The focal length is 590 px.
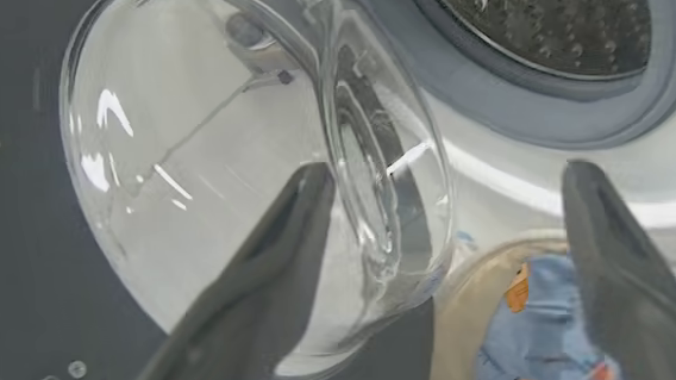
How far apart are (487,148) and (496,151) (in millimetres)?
12

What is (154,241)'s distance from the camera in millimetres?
317

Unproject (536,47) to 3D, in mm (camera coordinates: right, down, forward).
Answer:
(200, -144, 565)

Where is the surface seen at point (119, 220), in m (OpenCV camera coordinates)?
(-0.103, 0.013, 0.308)

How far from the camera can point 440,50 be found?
58.1 centimetres

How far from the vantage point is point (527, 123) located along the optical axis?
21.26 inches

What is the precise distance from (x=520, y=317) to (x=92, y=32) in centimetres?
43.1

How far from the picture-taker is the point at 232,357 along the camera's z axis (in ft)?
0.26

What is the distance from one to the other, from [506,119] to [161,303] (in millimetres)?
366

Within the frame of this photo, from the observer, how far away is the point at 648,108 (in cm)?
39.6

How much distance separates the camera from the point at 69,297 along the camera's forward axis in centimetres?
28.1

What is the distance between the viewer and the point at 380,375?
0.44m

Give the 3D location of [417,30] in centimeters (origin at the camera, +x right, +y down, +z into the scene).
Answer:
(7.7, -16.1, 57.5)

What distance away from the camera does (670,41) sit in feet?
1.08

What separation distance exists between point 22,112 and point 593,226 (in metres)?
0.27

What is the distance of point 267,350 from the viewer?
8.6cm

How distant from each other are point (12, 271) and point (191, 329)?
21.9cm
